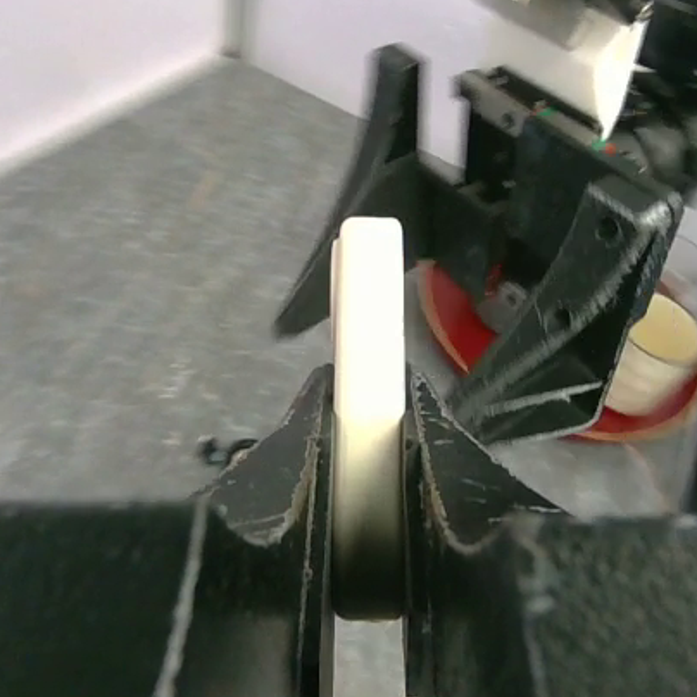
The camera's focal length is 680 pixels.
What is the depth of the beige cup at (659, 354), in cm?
62.3
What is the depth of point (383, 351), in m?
0.12
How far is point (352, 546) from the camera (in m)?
0.11
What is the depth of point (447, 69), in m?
0.85
